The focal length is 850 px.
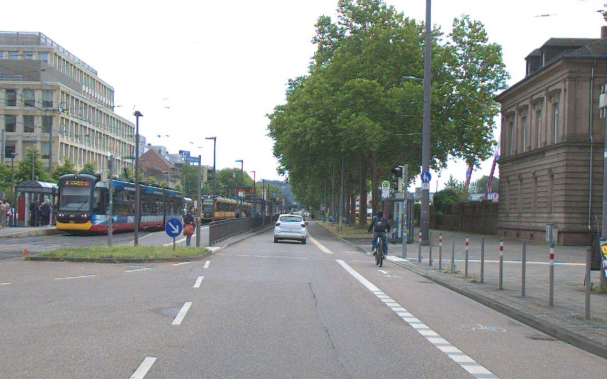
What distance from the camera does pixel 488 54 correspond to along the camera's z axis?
2526 inches

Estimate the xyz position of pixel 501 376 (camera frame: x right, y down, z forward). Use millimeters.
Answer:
(2063, 1855, 8815)

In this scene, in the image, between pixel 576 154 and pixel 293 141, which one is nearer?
pixel 576 154

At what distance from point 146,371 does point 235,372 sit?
2.91ft

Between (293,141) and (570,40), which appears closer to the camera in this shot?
(570,40)

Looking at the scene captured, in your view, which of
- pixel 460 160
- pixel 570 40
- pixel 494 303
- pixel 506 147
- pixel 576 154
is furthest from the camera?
pixel 460 160

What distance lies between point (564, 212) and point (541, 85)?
9.01 m

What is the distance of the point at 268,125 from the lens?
7312 centimetres

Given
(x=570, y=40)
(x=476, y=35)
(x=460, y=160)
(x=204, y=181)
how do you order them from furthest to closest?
(x=460, y=160) → (x=476, y=35) → (x=570, y=40) → (x=204, y=181)

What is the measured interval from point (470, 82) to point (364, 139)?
431 inches

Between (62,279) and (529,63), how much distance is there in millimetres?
43970

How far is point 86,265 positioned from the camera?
23811mm

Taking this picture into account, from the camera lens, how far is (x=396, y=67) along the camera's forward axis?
210 feet

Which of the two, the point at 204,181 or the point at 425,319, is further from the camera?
the point at 204,181

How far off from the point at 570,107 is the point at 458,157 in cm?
2612

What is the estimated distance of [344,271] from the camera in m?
24.9

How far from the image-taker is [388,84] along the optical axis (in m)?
68.9

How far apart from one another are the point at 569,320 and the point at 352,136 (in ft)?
152

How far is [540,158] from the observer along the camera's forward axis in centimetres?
5111

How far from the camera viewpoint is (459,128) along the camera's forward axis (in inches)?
2642

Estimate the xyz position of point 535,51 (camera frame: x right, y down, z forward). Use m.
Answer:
(15.16, -8.58, 56.05)

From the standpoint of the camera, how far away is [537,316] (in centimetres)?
1404

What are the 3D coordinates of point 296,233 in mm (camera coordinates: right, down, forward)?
(-383, 2210, 44787)
